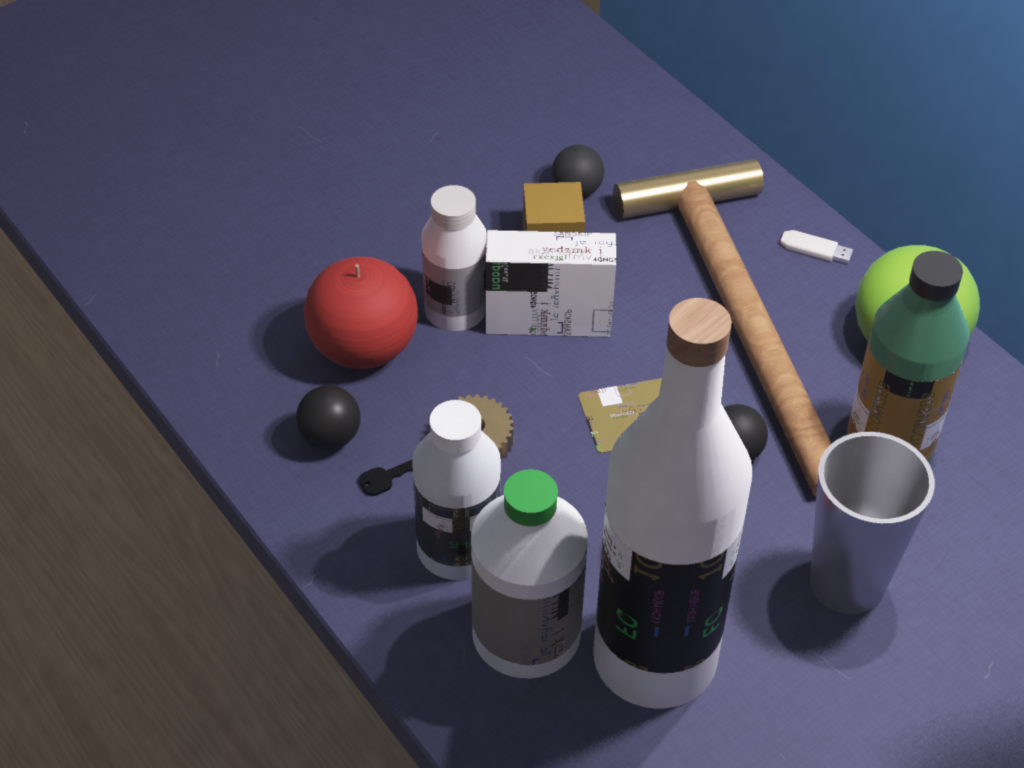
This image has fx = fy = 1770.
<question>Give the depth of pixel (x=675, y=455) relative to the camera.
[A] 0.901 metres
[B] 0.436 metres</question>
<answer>[A] 0.901 metres</answer>
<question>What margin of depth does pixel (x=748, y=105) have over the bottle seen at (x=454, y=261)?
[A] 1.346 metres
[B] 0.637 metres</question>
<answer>[B] 0.637 metres</answer>
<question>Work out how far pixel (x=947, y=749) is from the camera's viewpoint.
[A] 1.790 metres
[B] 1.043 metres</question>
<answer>[B] 1.043 metres</answer>
